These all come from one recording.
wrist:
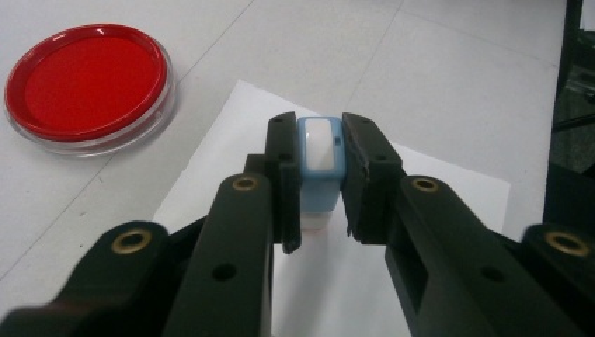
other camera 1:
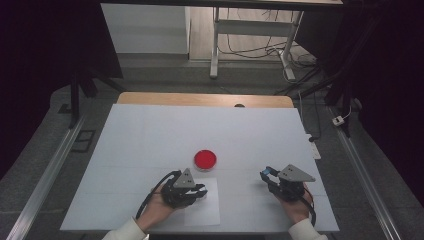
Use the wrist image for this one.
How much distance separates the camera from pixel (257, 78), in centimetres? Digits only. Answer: 17.8
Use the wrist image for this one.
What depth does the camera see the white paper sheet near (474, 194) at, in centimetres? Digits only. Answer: 15.0
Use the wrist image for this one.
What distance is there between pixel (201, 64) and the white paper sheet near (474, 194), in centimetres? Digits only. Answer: 16.6
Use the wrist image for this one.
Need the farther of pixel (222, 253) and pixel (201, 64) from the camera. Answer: pixel (201, 64)
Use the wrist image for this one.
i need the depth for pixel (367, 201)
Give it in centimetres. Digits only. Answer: 8.6
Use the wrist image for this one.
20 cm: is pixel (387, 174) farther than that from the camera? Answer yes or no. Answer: no
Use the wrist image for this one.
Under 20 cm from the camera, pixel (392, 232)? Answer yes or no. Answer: yes
